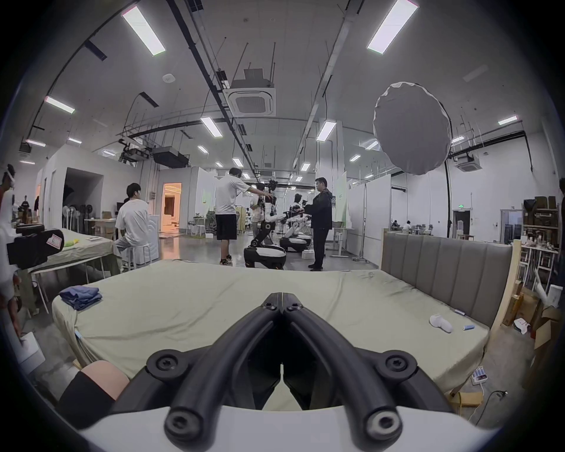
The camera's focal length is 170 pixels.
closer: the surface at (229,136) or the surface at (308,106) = the surface at (308,106)
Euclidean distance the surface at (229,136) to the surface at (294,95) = 3.78 metres
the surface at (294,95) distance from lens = 4.81 metres
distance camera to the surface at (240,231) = 7.75 metres
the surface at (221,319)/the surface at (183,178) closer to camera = the surface at (221,319)
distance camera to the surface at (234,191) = 2.68 metres
